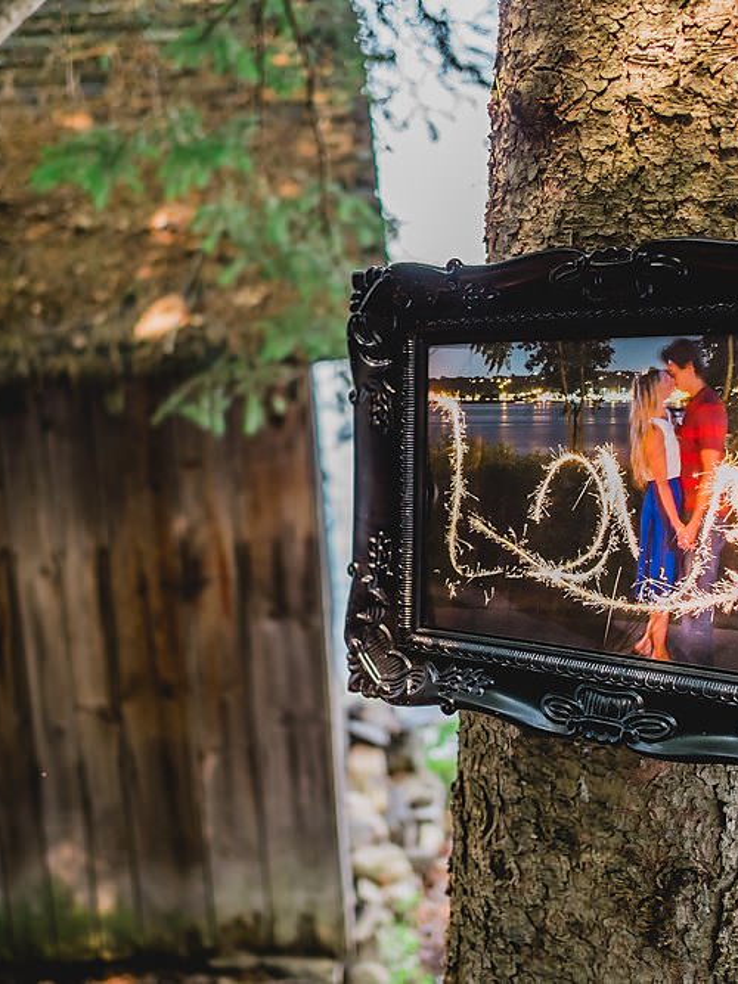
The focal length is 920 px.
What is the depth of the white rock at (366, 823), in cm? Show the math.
Edge pixels: (358, 792), (358, 847)
Actual size: about 31.1 cm
Size in pixels = 847 - 792 = 55 px
Depth = focal length * actual size / size in pixels = 920 * 31.1 / 55 = 520.2 cm
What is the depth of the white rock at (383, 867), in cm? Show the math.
Edge pixels: (351, 865), (411, 865)
Actual size: about 31.4 cm
Size in pixels = 411 - 351 = 60 px
Depth = focal length * actual size / size in pixels = 920 * 31.4 / 60 = 481.5 cm
